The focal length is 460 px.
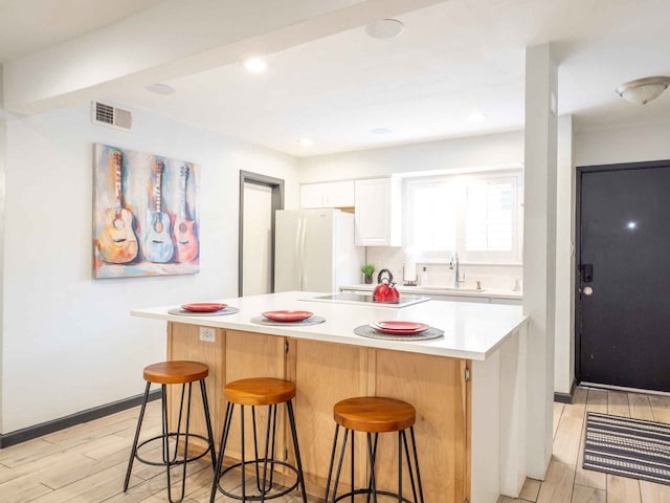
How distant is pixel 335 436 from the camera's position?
2020mm

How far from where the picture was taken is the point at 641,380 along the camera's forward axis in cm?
426

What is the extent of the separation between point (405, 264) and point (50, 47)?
3.83 meters

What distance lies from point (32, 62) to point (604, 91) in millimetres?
3827

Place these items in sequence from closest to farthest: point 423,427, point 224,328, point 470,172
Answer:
point 423,427
point 224,328
point 470,172

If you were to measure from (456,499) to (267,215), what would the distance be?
393 centimetres

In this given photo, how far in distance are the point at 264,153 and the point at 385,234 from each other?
5.33ft

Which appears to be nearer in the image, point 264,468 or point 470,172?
point 264,468

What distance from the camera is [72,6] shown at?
224 centimetres

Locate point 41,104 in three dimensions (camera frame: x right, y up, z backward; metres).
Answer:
(-1.81, 0.91, -2.82)

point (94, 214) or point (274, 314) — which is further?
point (94, 214)

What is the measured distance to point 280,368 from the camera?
2.42 m

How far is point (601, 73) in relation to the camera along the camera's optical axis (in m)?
3.00

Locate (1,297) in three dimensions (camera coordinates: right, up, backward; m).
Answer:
(-2.16, -0.30, -2.97)

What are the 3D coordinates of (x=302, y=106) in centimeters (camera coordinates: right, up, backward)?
(-27, 118, -373)

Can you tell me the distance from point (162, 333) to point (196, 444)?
1508 millimetres

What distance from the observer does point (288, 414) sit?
2320mm

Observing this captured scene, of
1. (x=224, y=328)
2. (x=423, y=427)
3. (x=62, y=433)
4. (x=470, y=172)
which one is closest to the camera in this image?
(x=423, y=427)

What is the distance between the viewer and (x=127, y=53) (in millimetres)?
2354

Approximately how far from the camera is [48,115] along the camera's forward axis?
3188 millimetres

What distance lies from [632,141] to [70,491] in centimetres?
507

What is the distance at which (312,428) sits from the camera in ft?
7.66

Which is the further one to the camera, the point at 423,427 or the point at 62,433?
the point at 62,433
